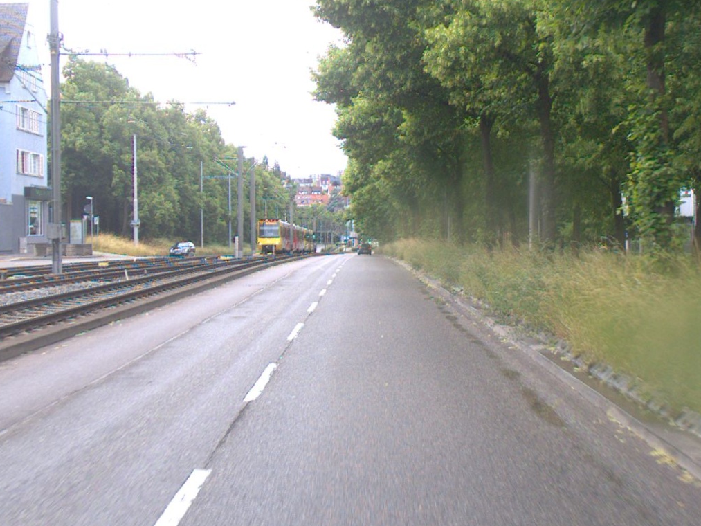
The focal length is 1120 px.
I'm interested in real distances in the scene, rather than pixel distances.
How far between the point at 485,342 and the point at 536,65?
993cm

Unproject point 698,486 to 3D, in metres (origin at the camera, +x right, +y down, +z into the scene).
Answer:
(2.11, 1.29, 6.74)

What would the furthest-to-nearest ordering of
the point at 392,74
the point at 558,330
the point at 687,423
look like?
1. the point at 392,74
2. the point at 558,330
3. the point at 687,423

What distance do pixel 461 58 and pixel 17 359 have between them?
1103 centimetres

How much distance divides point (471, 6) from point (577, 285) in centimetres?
956

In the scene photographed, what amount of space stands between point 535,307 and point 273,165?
199ft

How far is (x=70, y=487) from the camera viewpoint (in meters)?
6.63

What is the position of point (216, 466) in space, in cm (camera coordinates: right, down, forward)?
(-86, 125, 727)

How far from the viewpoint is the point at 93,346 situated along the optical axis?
14.4 m

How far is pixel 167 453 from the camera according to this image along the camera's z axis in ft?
25.0

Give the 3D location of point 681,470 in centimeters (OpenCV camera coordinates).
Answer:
(212, 127, 712)

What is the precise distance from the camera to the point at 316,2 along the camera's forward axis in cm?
2295

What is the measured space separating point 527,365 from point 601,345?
3.93ft

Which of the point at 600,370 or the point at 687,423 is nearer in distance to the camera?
the point at 687,423

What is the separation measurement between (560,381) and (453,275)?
65.5ft

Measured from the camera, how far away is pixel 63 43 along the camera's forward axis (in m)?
39.9

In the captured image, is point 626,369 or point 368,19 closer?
point 626,369

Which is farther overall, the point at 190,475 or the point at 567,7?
the point at 567,7

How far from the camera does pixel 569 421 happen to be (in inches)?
361

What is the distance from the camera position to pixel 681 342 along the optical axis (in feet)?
28.4

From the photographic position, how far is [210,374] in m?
11.9

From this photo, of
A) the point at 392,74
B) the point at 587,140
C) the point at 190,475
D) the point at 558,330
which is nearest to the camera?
the point at 190,475

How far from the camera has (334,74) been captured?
110 feet
